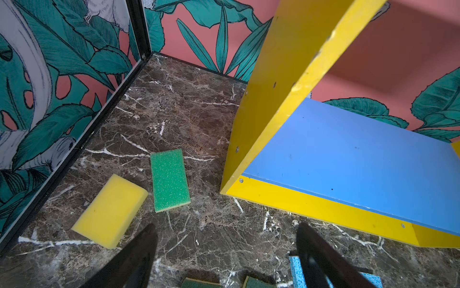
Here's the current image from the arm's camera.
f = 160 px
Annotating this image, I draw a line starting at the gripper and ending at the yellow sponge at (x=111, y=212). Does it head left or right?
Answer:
Left.
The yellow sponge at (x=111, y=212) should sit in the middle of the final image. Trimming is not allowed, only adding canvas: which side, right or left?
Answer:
Left.
